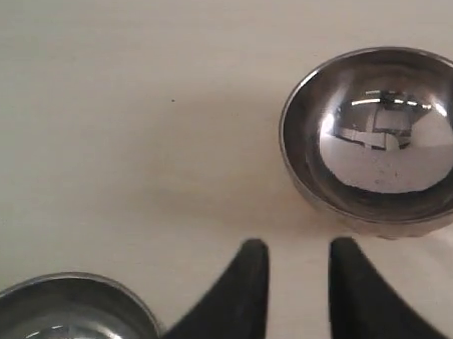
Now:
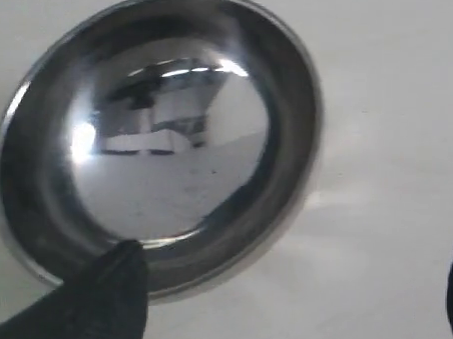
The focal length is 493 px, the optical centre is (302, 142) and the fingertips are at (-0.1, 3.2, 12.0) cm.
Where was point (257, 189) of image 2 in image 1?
[439, 190]
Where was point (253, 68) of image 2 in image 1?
out of view
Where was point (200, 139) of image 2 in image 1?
[406, 143]
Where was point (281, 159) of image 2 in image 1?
out of view
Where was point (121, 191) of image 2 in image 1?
[346, 163]
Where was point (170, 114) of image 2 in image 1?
[388, 124]
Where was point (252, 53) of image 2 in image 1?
out of view
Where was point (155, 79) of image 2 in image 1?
[383, 100]
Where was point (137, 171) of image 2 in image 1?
[358, 154]
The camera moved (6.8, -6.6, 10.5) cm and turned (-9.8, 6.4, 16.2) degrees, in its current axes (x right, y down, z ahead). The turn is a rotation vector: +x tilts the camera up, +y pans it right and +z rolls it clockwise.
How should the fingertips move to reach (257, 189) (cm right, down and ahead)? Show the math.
Match in image 1: (439, 190)
Lens distortion: small
Without the rotation = (439, 190) rotated by (9.8, -6.4, -16.2) degrees = (378, 75)
Disparity in x = 378 - 257 = 121 px
Pixels from centre = 378 - 302 = 76 px
Depth = (focal length * move right - pixels from centre * move ahead) / disparity = (493 * 6.8 - 76 * 10.5) / 121 = (3352.4 - 798) / 121 = 2554.4 / 121 = 21.1 cm
Right of the camera = (x - centre x) * depth / focal length = (257 - 302) * 21.1 / 493 = -1.9 cm
Down from the camera = (y - centre y) * depth / focal length = (189 - 142) * 21.1 / 493 = 2.0 cm
From the fingertips = (right, down, depth) - fingertips = (-1.9, 2.0, 21.1) - (-0.1, 3.2, 12.0) = (-1.8, -1.2, 9.1) cm
Would the fingertips close on that exact spot? no
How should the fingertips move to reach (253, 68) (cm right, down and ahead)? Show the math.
Match in image 1: out of view, so can't triangulate
Depth: about 22.1 cm
Right of the camera = (x - centre x) * depth / focal length = (253 - 302) * 22.1 / 493 = -2.2 cm
Down from the camera = (y - centre y) * depth / focal length = (68 - 142) * 22.1 / 493 = -3.3 cm
From the fingertips = (right, down, depth) - fingertips = (-2.2, -3.3, 22.1) - (-0.1, 3.2, 12.0) = (-2.1, -6.5, 10.1) cm
Would the fingertips close on that exact spot? no
